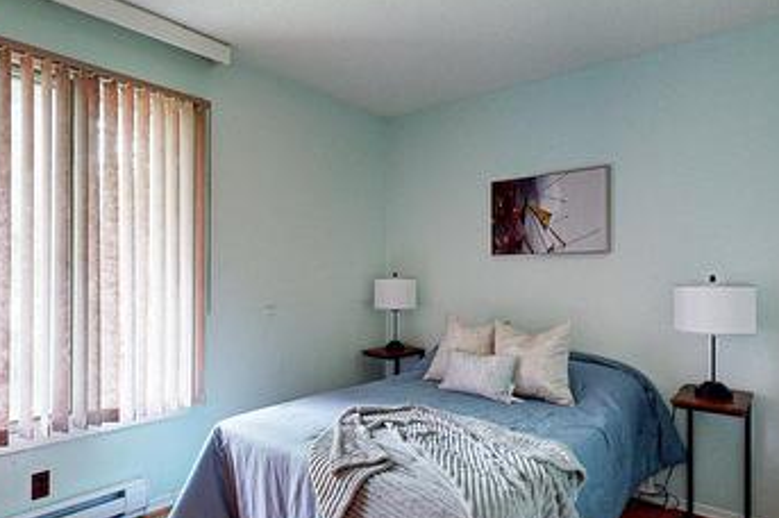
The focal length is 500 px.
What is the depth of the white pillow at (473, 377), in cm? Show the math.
Endpoints: (443, 370), (515, 386)
Actual span ≈ 38.6 cm
Apparent span = sqrt((515 - 443)^2 + (386 - 370)^2) = 74 px
Distance = focal length * actual span / apparent span = 500 * 38.6 / 74 = 260.8 cm
